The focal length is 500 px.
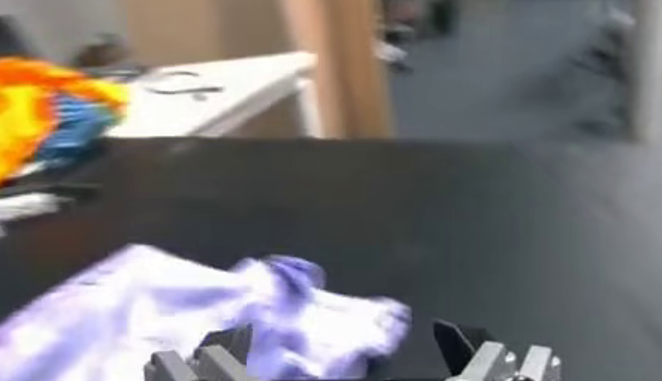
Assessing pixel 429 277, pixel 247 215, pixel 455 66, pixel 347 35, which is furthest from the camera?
pixel 455 66

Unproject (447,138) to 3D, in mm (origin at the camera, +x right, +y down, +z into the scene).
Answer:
(611, -272, 2632)

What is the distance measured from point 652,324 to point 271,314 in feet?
0.792

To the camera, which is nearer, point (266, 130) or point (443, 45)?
point (266, 130)

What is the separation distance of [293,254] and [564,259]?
227mm

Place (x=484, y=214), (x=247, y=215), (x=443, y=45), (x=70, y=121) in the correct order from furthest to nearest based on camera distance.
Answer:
(x=443, y=45) > (x=70, y=121) > (x=247, y=215) > (x=484, y=214)

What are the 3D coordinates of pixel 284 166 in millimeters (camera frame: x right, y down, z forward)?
(-61, -30, 644)

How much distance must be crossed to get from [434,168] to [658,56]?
2.587 ft

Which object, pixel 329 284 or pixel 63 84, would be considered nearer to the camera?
pixel 329 284

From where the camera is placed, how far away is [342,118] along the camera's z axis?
2.493 m

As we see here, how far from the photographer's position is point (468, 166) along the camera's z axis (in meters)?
0.544

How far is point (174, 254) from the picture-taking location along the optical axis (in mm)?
498

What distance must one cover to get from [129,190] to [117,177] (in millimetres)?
70

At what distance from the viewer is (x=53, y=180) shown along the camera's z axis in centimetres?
79.2

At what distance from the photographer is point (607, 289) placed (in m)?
0.342

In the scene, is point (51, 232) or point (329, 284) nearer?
point (329, 284)

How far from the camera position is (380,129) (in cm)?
230.8

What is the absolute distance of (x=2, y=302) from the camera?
476mm

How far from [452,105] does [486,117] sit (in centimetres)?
33.9

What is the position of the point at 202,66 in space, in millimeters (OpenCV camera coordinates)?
(-373, -357, 1442)

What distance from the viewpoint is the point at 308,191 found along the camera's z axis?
0.567 meters

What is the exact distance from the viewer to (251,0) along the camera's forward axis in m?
2.075

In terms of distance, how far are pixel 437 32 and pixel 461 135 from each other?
2683 mm
